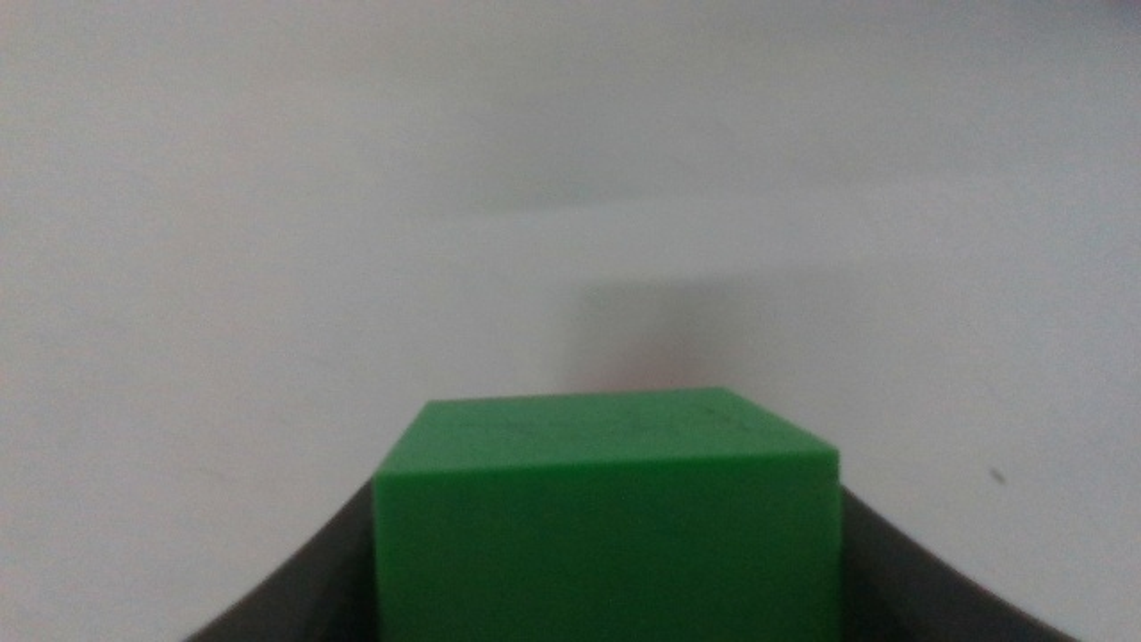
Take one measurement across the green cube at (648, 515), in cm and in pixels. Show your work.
True size ≈ 5.6 cm
Endpoints: (375, 515), (838, 515)
Size in pixels = 838 − 375 = 463 px
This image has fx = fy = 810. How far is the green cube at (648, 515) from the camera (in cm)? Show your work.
Distance = focal length × true size / size in pixels = 810 × 5.6 / 463 = 9.8 cm
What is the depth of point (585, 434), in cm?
13.1
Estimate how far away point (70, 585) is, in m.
0.227
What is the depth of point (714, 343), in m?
0.270
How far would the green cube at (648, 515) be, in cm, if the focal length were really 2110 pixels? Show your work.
Distance = focal length × true size / size in pixels = 2110 × 5.6 / 463 = 25.5 cm
